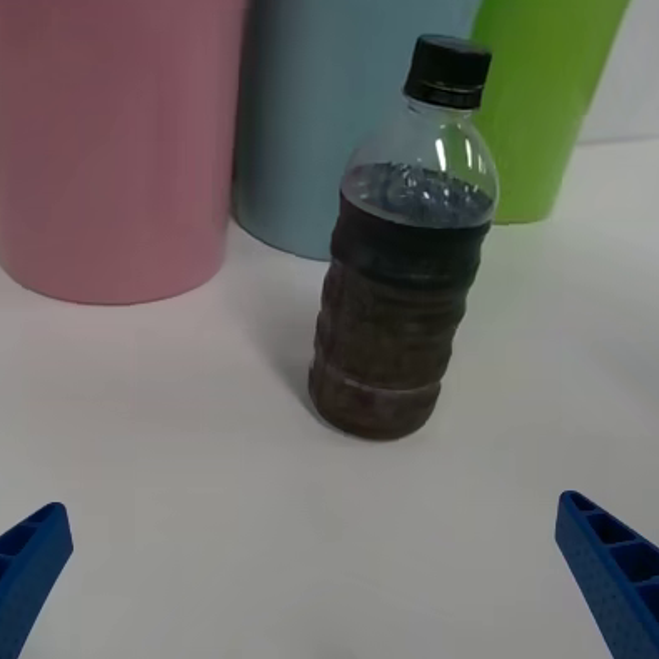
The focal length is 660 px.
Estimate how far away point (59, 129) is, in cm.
32.7
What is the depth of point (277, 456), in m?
0.303
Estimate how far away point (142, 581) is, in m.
0.238
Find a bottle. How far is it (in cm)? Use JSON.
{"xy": [402, 259], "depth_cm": 26.8}
